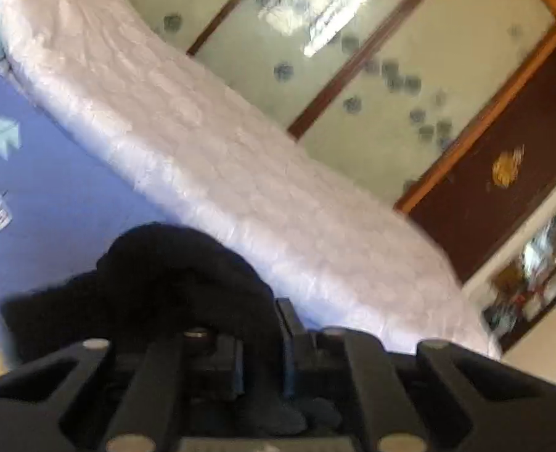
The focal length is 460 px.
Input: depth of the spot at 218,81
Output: The camera is 1.48 m from the spot at 218,81.
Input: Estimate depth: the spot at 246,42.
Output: The camera is 2.06 m from the spot at 246,42.
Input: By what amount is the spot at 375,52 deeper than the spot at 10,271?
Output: Close to 1.62 m.
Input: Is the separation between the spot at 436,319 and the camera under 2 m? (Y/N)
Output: Y
